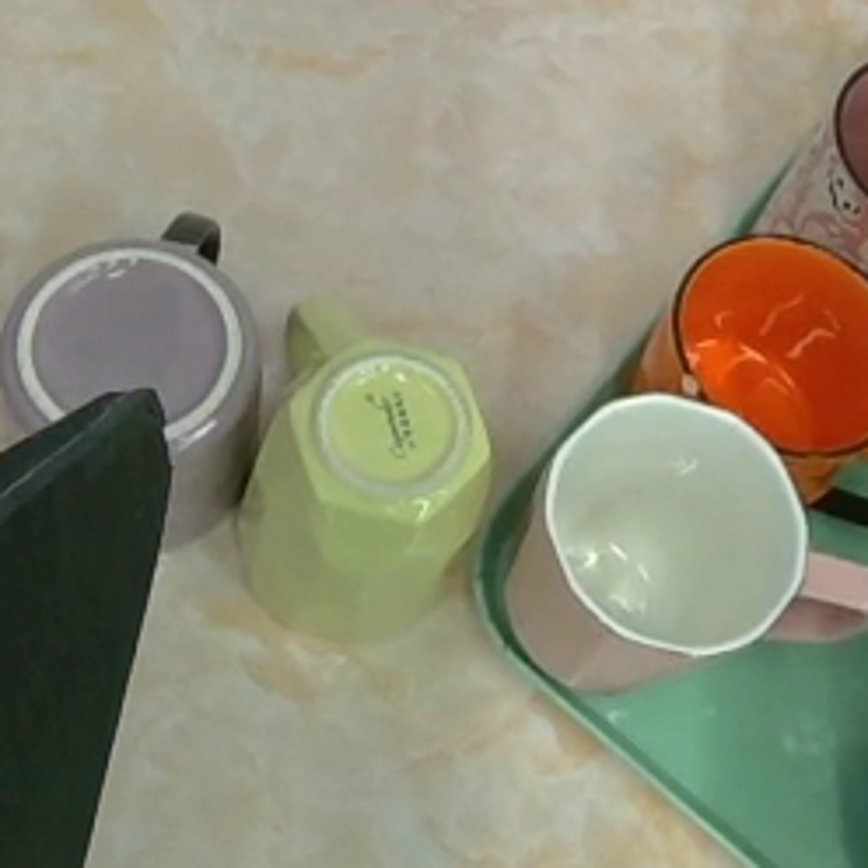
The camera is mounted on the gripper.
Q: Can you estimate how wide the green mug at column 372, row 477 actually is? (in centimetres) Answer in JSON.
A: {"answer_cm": 7.2}
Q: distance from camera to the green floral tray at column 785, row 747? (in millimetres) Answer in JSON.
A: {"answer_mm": 507}
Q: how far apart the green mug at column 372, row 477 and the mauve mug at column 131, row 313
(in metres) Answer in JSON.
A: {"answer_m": 0.102}
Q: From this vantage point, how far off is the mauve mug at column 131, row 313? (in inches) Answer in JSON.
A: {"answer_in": 17.6}
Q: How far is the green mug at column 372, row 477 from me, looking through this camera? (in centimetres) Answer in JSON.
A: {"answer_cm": 41.0}
